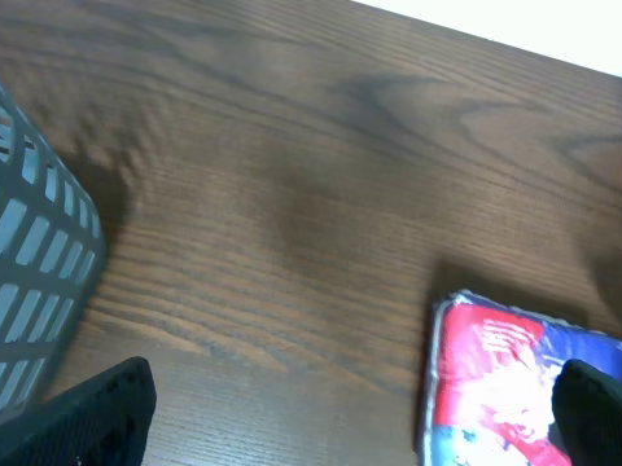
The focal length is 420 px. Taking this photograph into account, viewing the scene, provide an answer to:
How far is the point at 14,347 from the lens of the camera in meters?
0.252

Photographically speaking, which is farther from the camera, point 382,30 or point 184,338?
point 382,30

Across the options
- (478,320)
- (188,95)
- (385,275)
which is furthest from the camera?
(188,95)

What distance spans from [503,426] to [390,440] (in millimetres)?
88

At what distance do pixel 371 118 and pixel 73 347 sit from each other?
29.7 centimetres

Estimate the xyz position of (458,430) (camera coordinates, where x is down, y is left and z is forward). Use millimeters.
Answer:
(125, -93, 255)

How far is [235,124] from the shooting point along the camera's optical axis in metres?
0.370

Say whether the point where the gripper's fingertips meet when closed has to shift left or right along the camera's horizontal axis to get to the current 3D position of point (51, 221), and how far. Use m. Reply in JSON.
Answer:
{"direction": "left", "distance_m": 0.150}

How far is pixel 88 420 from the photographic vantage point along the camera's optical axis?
0.080 metres

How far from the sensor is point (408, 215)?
356 millimetres

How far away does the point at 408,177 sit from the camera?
36.6cm

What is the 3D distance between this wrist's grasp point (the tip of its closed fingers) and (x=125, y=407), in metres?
0.048

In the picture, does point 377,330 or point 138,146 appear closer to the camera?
point 377,330

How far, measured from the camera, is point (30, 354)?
27.2 centimetres

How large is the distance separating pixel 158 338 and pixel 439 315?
0.673ft

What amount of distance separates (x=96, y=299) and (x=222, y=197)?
11.9 cm

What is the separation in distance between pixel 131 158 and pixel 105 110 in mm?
50

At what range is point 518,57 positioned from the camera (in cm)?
41.0

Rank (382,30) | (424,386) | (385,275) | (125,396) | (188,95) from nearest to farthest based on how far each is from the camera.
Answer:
(125,396)
(424,386)
(385,275)
(188,95)
(382,30)

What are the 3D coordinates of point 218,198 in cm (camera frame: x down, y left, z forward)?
(-2.8, 7.4, 35.1)

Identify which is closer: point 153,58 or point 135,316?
point 135,316

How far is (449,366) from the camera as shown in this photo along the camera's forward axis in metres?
0.268

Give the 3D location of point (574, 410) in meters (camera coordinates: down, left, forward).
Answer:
(0.038, -0.056, 0.083)

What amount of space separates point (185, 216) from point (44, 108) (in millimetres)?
149

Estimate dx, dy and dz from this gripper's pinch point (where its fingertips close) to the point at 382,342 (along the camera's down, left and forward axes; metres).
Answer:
(0.052, -0.048, 0.231)

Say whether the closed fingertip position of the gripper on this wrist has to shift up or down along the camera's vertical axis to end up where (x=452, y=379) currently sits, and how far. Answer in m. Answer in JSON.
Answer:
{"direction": "down", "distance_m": 0.061}

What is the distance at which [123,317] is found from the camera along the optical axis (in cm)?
32.1
